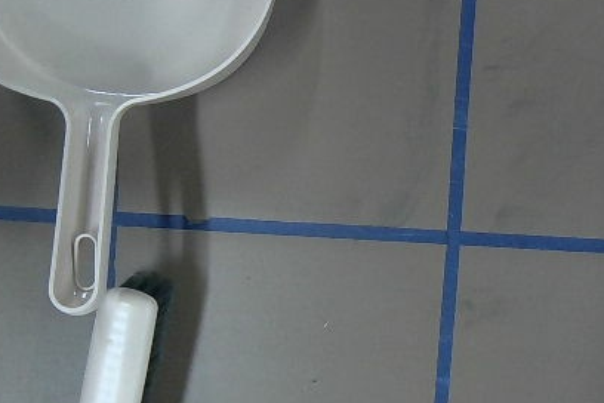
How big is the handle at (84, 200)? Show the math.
True span ≈ 13.0 cm
Opposite edges: (75, 315), (93, 102)
Apparent span = √((93 − 75)² + (315 − 102)²) = 214 px
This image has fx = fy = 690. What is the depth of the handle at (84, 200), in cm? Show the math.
Distance = focal length × true span ÷ apparent span = 690 × 13.0 ÷ 214 = 41.9 cm
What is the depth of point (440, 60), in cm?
47.7
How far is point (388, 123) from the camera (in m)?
0.481
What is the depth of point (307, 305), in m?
0.491
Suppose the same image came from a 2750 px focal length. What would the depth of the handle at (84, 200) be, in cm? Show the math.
Distance = focal length × true span ÷ apparent span = 2750 × 13.0 ÷ 214 = 167.1 cm
